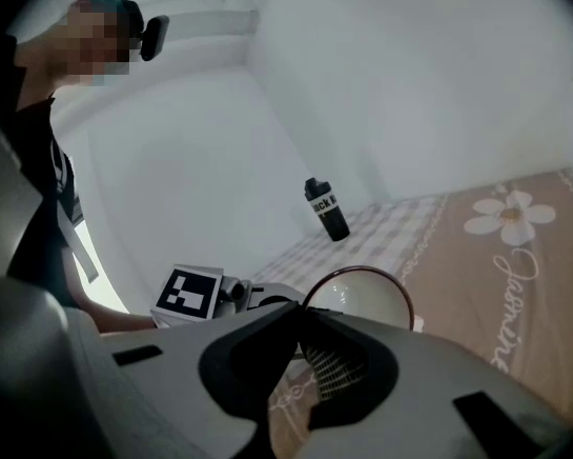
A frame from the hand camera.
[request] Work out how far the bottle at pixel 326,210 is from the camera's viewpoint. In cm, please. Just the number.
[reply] 46.6
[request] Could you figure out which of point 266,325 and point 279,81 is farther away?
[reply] point 279,81
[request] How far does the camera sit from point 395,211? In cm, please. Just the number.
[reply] 42.2
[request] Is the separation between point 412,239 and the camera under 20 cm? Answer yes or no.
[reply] no
